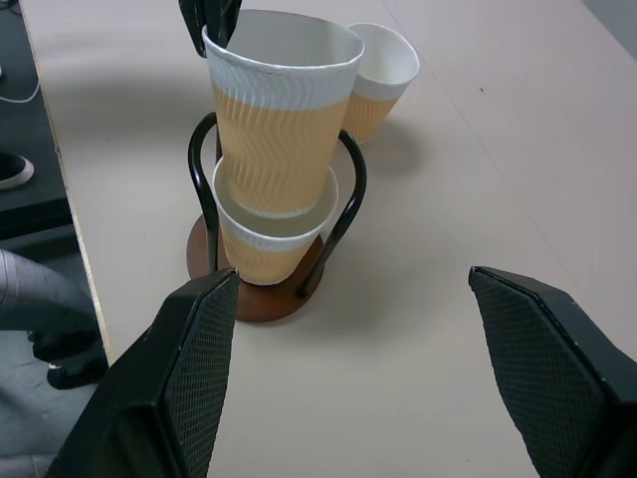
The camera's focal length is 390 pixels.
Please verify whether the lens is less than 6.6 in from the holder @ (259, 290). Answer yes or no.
No
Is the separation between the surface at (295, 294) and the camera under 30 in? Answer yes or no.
Yes
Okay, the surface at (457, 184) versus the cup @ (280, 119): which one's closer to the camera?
The cup @ (280, 119)
